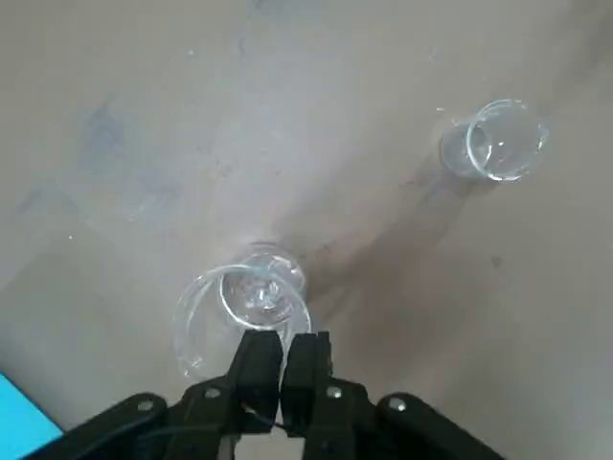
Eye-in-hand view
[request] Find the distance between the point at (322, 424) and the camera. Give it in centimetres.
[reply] 8.7 centimetres from the camera.
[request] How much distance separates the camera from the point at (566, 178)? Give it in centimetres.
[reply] Maybe 29.2 centimetres.
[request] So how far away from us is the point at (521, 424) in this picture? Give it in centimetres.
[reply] About 32.1 centimetres.
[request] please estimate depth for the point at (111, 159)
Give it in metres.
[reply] I'd estimate 0.287 metres.
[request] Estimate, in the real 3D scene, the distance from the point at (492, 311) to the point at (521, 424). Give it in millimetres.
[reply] Around 108 millimetres, point to point.
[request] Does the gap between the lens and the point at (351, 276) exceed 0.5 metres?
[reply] No
